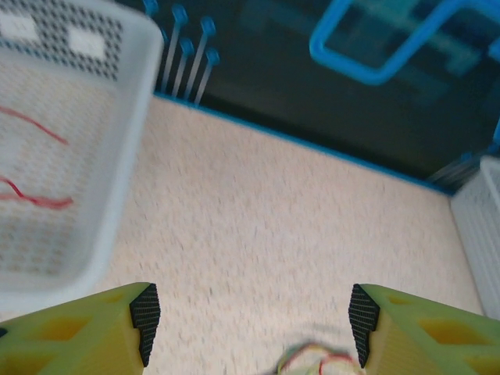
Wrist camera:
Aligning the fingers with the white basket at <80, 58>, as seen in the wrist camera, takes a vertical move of 4.3 cm up.
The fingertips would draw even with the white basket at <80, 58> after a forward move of 36.0 cm.
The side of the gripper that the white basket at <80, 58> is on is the left.
